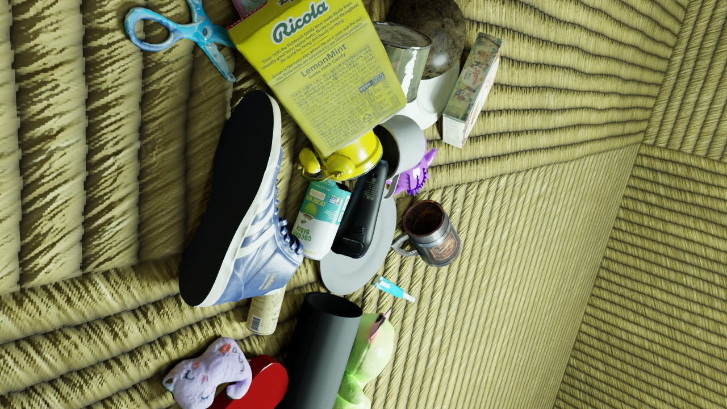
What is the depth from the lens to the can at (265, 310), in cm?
66.0
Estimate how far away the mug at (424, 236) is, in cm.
91.3
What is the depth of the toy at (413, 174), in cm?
80.7
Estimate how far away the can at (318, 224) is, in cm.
67.5
